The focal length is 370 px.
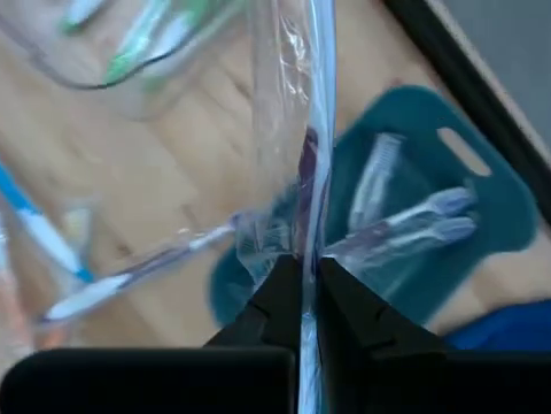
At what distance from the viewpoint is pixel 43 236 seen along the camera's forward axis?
26.3cm

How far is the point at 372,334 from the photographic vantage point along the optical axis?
0.206 ft

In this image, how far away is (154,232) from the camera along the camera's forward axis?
0.293 meters

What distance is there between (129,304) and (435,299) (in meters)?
0.233

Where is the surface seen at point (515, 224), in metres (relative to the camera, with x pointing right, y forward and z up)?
(0.167, 0.257, -0.012)

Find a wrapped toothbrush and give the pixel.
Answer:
(309, 138)

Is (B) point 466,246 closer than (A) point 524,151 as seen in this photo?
Yes

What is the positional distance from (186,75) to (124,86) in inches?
1.96

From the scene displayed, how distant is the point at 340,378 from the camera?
0.238 ft

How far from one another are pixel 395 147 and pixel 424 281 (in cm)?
10.7

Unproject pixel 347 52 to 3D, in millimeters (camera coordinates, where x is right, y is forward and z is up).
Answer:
(62, 321, 133)

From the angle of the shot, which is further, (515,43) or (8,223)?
(515,43)

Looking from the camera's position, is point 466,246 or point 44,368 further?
point 466,246

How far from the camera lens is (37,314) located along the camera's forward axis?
279 millimetres

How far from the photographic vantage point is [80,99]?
0.291 m

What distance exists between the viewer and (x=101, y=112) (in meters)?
0.293

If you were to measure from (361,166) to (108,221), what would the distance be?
0.205 metres

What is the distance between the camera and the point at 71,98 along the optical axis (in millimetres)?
290
